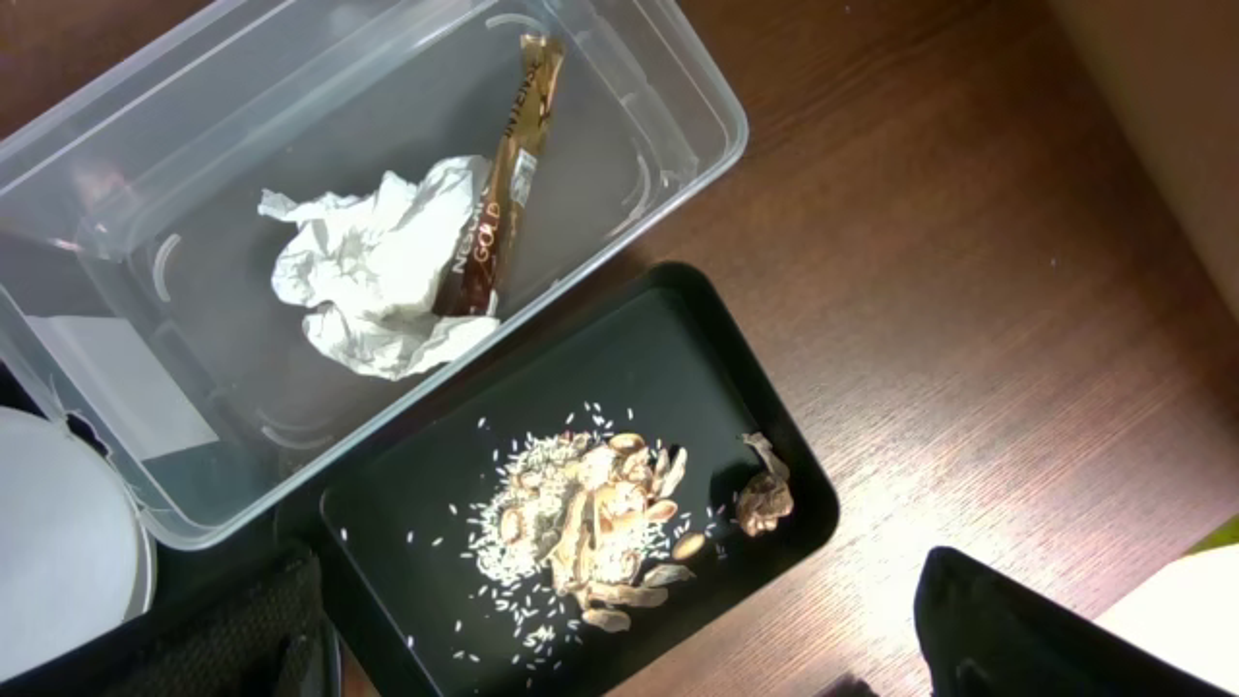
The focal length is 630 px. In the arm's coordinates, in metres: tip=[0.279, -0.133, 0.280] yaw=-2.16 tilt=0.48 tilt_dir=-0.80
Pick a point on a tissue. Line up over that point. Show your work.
Tissue: at (368, 252)
Where the gripper would land: (564, 425)
Error right in the picture: about -0.098 m
Error up in the picture: about 0.091 m
Picture right, in the arm's axes = (cos(yaw), sin(yaw)) = (cos(-2.16), sin(-2.16)) = (-0.556, -0.831)
Picture up, in the arm's axes = (-sin(yaw), cos(yaw)) = (0.831, -0.556)
Move = error right * picture right + error up * picture up = -0.098 * (-0.556, -0.831) + 0.091 * (0.831, -0.556) = (0.130, 0.031) m
Target = tip + move = (0.279, -0.133) + (0.130, 0.031) = (0.409, -0.102) m
Distance to move = sqrt(0.130^2 + 0.031^2) = 0.134 m
Lined up before moving (within 0.02 m)? 0.134 >= 0.02, so no
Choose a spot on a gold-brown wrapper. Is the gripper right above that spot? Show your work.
Gold-brown wrapper: at (471, 287)
Where the gripper would land: (564, 425)
Error right in the picture: about -0.050 m
Error up in the picture: about 0.076 m
Picture right, in the arm's axes = (cos(yaw), sin(yaw)) = (cos(-2.16), sin(-2.16)) = (-0.556, -0.831)
Picture up, in the arm's axes = (-sin(yaw), cos(yaw)) = (0.831, -0.556)
Move = error right * picture right + error up * picture up = -0.050 * (-0.556, -0.831) + 0.076 * (0.831, -0.556) = (0.091, -0.001) m
Target = tip + move = (0.279, -0.133) + (0.091, -0.001) = (0.370, -0.134) m
Distance to move = sqrt(0.091^2 + (-0.001)^2) = 0.091 m
Lined up (within 0.02 m)? 0.091 >= 0.02, so no
